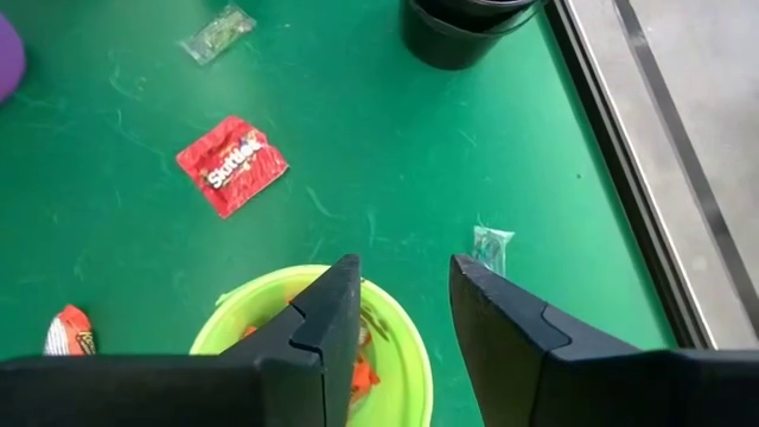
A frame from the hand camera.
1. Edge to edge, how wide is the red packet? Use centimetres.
7.7
